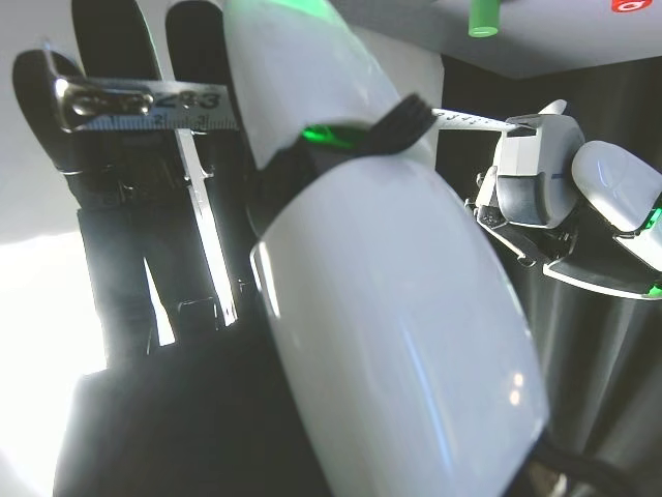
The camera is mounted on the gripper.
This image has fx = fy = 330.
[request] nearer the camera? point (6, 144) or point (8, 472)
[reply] Point (6, 144)
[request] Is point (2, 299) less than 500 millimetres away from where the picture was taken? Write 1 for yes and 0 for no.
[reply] 1
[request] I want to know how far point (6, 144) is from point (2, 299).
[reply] 109 millimetres
